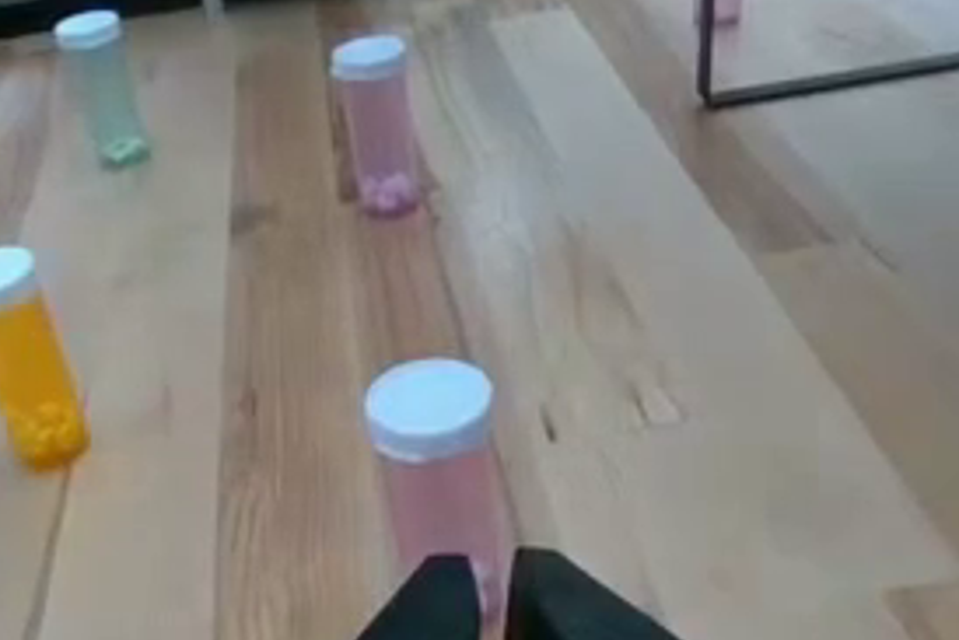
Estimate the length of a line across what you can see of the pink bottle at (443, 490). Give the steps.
Real size: about 2.3 cm
Endpoints: (389, 497), (497, 484)
Size in pixels = sqrt((497 - 389)^2 + (497 - 484)^2) = 109 px
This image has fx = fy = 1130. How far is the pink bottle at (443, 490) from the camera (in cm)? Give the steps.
Distance from the camera = focal length * real size / size in pixels = 1130 * 2.3 / 109 = 23.8 cm
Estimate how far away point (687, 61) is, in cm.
51.3
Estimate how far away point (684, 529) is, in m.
0.28
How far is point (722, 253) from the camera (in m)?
0.38
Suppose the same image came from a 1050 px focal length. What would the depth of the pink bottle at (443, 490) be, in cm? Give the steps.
Distance from the camera = focal length * real size / size in pixels = 1050 * 2.3 / 109 = 22.2 cm
